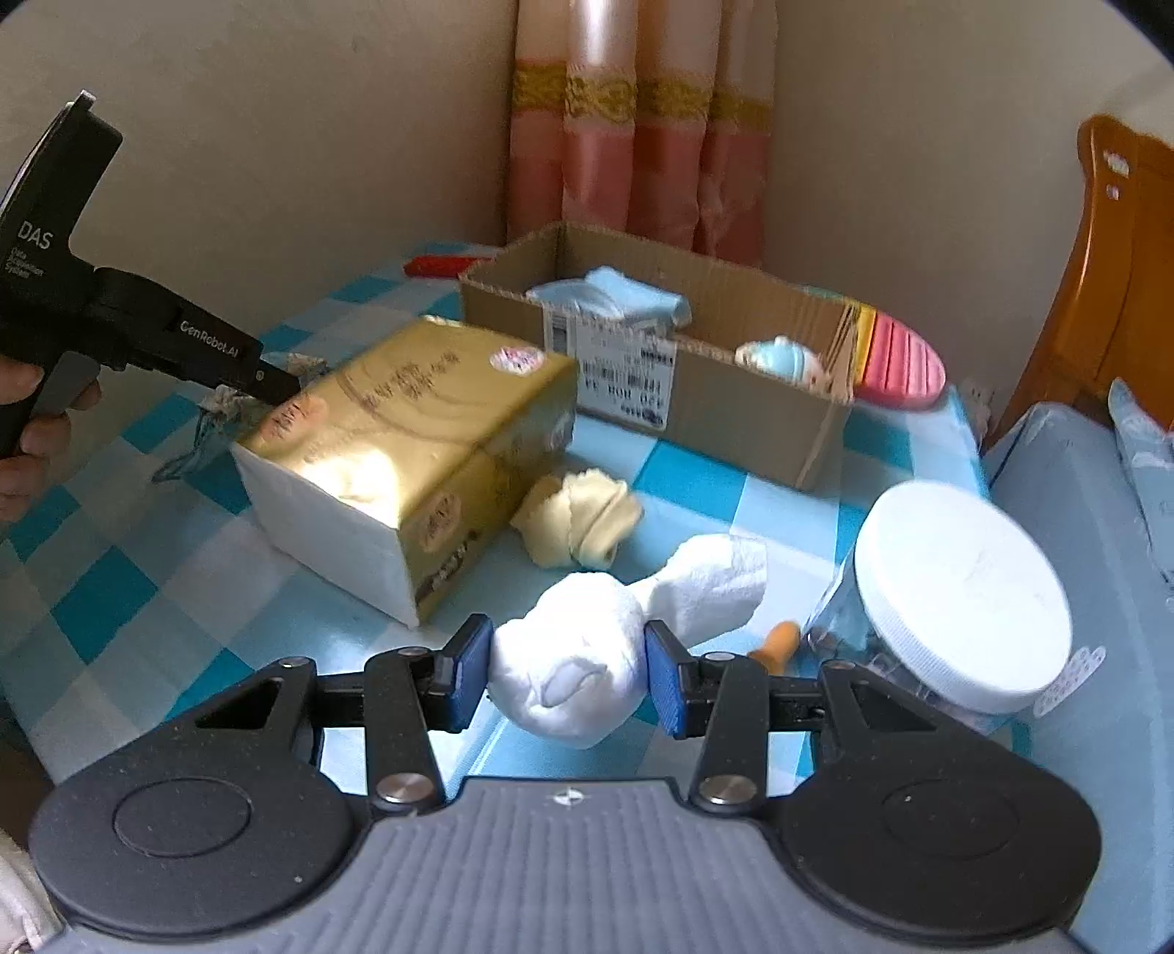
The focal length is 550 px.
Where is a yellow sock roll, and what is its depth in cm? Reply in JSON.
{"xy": [580, 518], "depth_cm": 21.0}
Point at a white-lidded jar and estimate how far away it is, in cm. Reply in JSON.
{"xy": [954, 595], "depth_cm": 14.5}
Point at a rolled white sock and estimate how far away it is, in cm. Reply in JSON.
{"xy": [588, 661], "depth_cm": 11.6}
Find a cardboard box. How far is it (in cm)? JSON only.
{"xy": [734, 412], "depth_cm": 27.0}
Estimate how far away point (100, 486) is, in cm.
24.9
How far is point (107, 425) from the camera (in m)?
0.276
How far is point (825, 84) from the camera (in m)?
0.719
